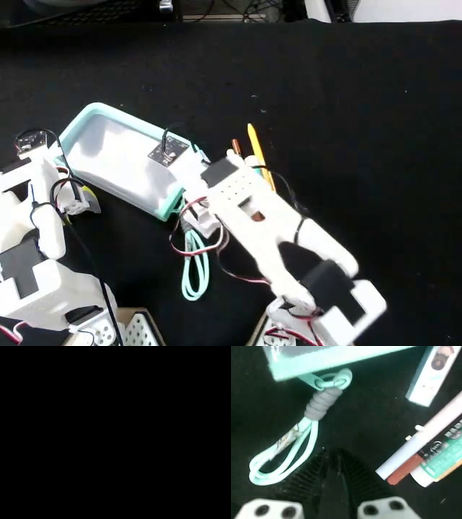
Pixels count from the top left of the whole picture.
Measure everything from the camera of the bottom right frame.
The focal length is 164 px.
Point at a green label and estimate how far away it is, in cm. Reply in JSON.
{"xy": [438, 463], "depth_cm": 14.0}
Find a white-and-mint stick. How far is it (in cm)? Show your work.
Position in the image: (431, 376)
Opposite edges: (419, 365), (445, 378)
Size in pixels = √((445 - 419)² + (378 - 365)²) = 29 px
True size ≈ 2.0 cm
Distance = focal length × true size / size in pixels = 164 × 2.0 / 29 = 11.3 cm
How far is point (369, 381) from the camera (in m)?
0.129
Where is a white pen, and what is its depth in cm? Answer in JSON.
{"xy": [422, 436], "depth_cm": 13.7}
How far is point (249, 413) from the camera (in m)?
0.145
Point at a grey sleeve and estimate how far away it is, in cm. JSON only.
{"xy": [323, 403], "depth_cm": 12.6}
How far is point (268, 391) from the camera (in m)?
0.136
